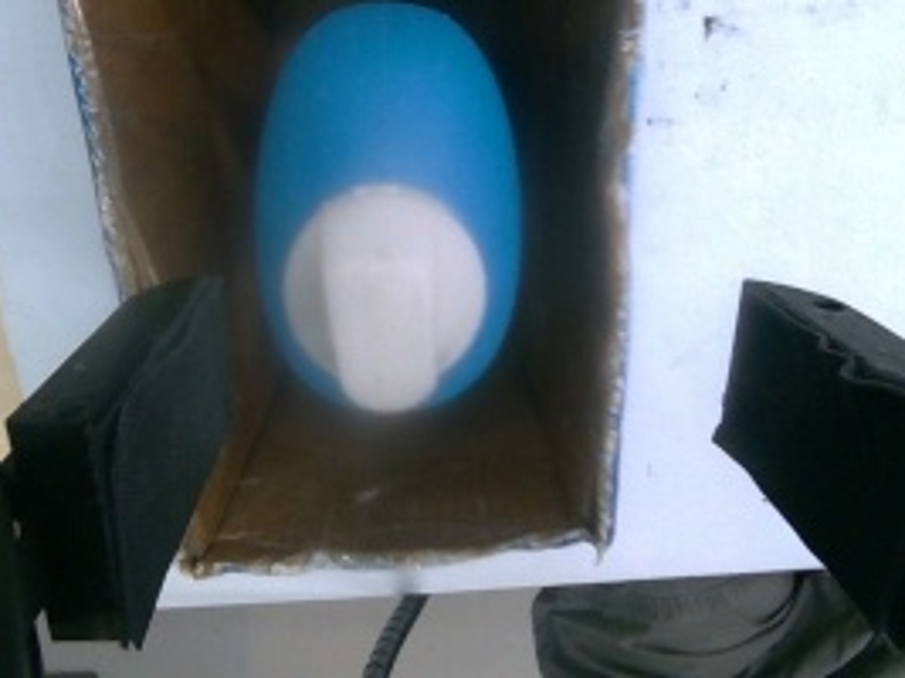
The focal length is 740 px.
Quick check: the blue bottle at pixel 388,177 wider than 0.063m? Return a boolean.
False

